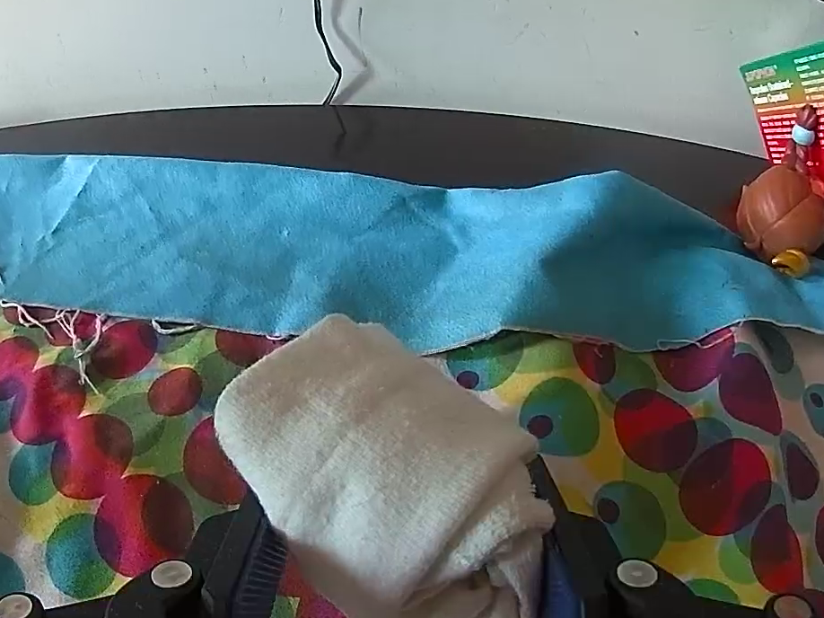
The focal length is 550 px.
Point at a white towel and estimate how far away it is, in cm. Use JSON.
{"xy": [398, 493], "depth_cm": 8.4}
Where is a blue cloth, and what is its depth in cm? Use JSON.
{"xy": [232, 246], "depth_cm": 20.5}
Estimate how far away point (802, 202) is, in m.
0.175
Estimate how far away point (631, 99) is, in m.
0.268
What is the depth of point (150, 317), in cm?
18.0
